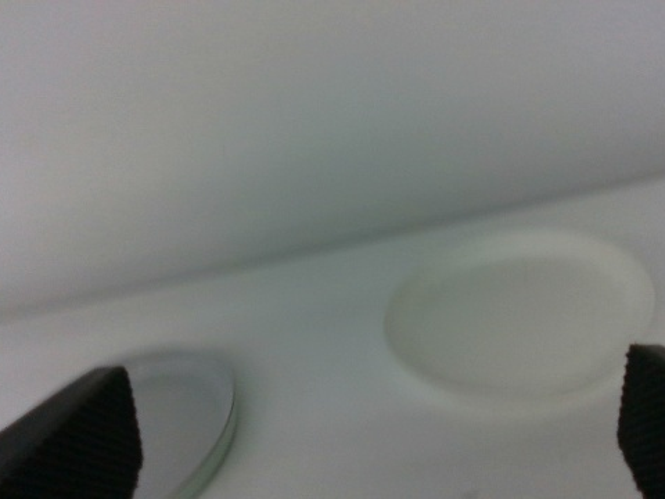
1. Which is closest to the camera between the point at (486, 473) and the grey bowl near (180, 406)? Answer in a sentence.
The point at (486, 473) is nearer.
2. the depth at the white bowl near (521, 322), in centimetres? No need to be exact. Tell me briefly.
Roughly 45 centimeters.
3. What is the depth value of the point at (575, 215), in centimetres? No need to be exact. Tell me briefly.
Estimated at 55 centimeters.
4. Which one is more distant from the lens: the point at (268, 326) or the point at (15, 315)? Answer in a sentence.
The point at (15, 315) is further away.
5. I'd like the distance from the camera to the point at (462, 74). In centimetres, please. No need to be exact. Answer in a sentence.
It's 59 centimeters away.
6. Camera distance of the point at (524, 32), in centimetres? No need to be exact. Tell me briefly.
About 57 centimeters from the camera.
